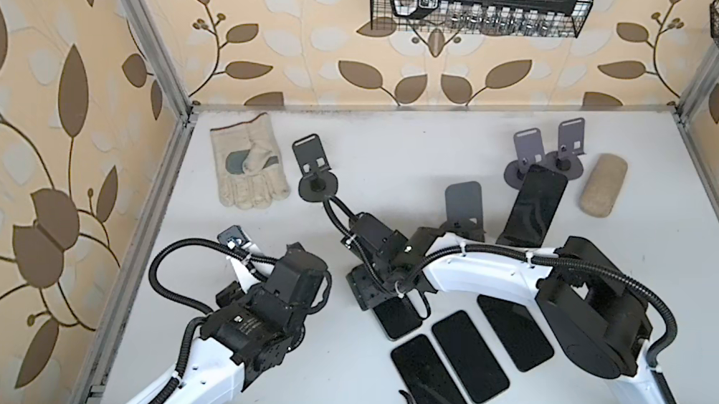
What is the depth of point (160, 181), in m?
1.16
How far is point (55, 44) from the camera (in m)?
0.84
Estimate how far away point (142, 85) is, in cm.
111.5
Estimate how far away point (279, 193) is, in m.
1.06
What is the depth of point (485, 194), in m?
0.94
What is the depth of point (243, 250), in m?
0.70
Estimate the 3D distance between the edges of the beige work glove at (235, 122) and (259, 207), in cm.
24.0
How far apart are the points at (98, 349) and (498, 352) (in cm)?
69.9
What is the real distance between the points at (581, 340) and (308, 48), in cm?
83.1
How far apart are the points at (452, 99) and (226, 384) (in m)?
0.86
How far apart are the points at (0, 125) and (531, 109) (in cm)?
99.4
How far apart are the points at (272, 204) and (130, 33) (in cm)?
45.0
